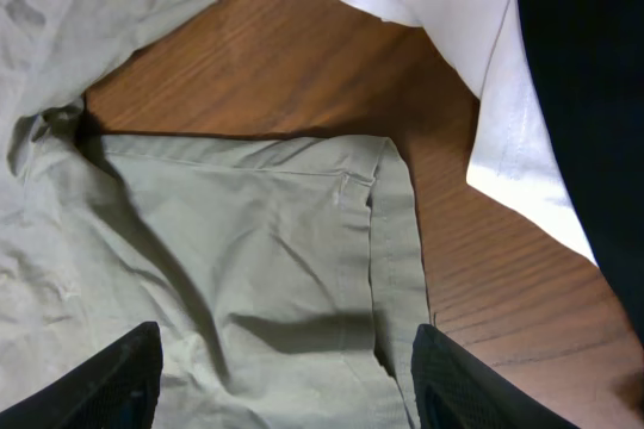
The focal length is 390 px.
Which way the black garment seen at (x=596, y=42) moves to reach the white cloth seen at (x=472, y=25), left or right in the image: left.
The gripper is, relative to the khaki-grey garment seen at (x=234, y=240) in this image, on the right.
In image terms, the vertical direction the white cloth seen at (x=472, y=25) must move to reach the khaki-grey garment seen at (x=234, y=240) is down.
In image terms, the vertical direction the black garment seen at (x=596, y=42) must move to reach the khaki-grey garment seen at (x=234, y=240) is down.
the khaki-grey garment seen at (x=234, y=240) is the destination; in depth from the camera, the black garment seen at (x=596, y=42) goes farther
